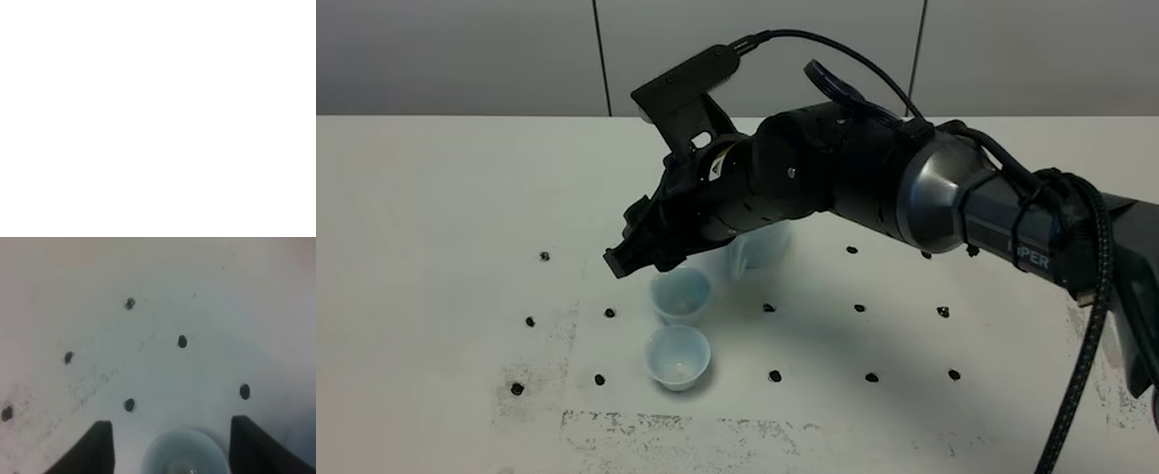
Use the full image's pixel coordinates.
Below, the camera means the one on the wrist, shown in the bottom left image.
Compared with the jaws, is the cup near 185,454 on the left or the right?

Right, as far as I can tell.

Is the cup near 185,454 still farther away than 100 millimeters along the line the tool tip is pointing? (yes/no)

no

